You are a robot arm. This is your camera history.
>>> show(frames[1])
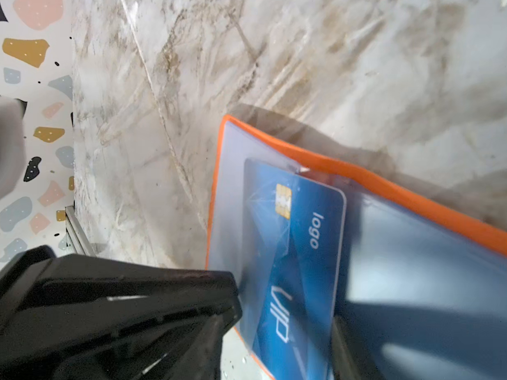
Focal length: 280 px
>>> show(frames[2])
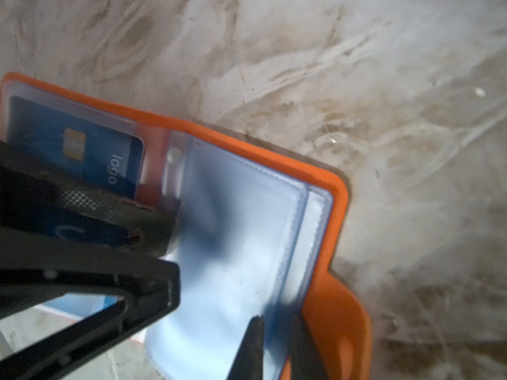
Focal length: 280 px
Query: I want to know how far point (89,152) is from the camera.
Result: roughly 4.9 inches
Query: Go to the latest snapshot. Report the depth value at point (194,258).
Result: roughly 4.6 inches
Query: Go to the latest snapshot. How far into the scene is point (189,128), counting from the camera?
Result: roughly 4.6 inches
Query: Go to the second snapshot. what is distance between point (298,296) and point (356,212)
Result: roughly 1.3 inches
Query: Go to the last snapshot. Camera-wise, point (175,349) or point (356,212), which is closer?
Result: point (356,212)
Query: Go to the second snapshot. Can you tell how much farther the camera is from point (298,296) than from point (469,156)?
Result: roughly 1.0 inches
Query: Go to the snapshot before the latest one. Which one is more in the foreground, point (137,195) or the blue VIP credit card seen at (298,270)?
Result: the blue VIP credit card seen at (298,270)
